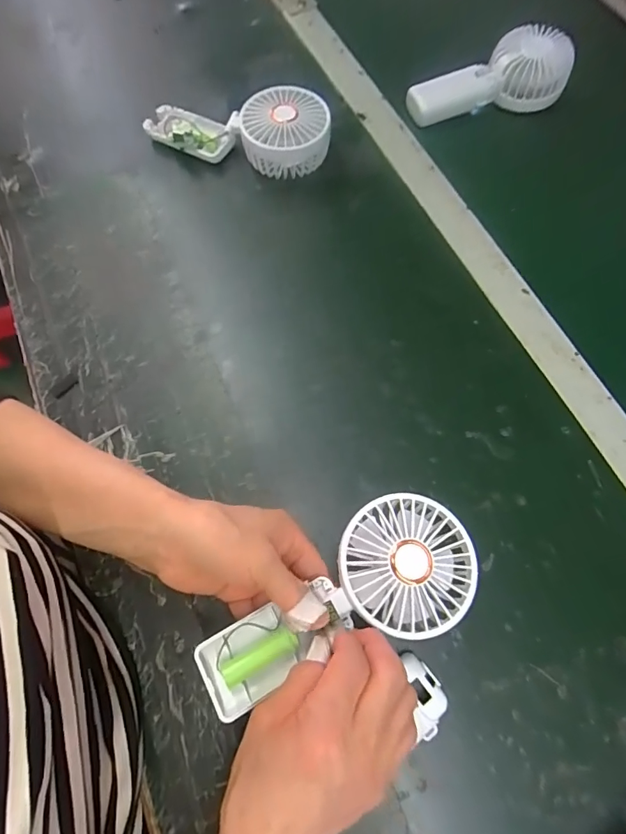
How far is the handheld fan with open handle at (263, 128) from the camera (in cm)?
43.4
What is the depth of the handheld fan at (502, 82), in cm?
46.5
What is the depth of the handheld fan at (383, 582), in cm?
26.8
